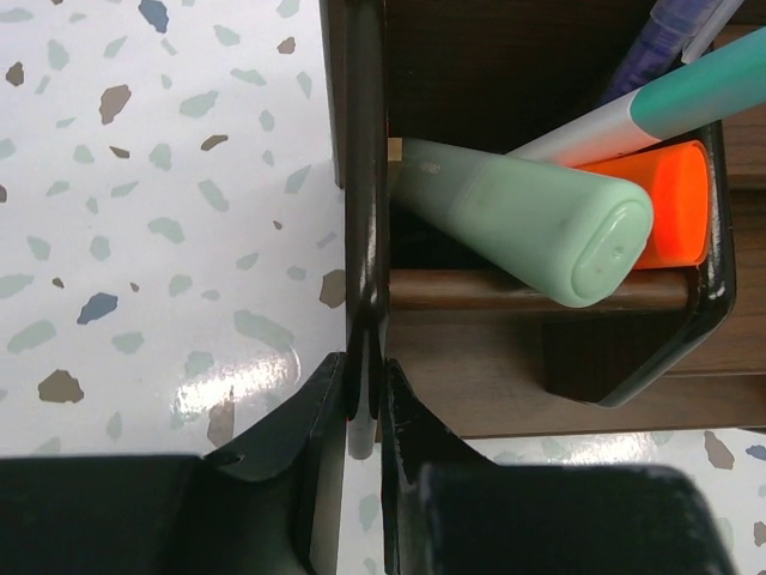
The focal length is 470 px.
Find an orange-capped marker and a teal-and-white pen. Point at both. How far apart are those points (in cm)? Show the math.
Orange-capped marker: pixel (674, 176), depth: about 9.3 cm
Teal-and-white pen: pixel (724, 83), depth: about 8.5 cm
Gap in the image plane: about 1.6 cm
Depth gap = 9.3 - 8.5 = 0.8 cm
Total distance = sqrt(gap in the image plane^2 + depth gap^2) = sqrt(1.6^2 + 0.8^2) = 1.8 cm
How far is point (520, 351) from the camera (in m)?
0.19
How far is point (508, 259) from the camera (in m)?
0.10
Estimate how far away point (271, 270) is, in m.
0.22
